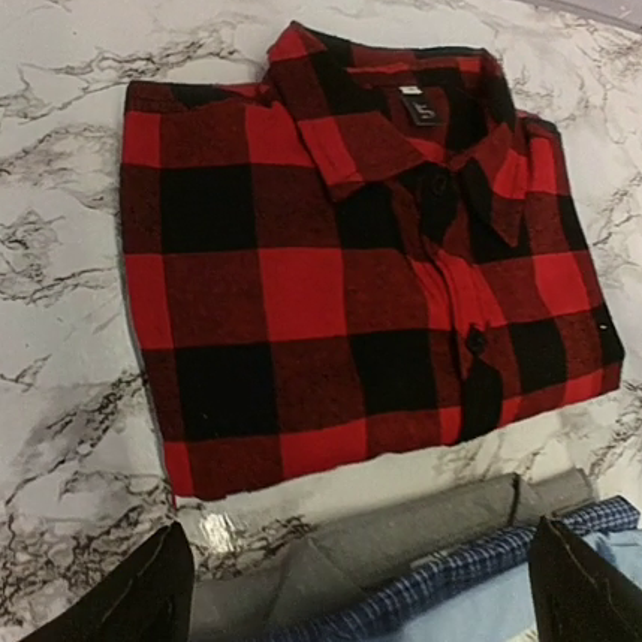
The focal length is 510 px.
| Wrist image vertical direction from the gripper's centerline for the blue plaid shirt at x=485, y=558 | down |
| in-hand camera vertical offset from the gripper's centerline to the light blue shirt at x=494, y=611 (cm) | down 10.6 |
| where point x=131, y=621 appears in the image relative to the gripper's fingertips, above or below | below |
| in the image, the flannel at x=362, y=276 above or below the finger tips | above |
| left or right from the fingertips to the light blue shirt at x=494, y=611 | right |
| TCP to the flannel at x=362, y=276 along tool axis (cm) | 14.2 |
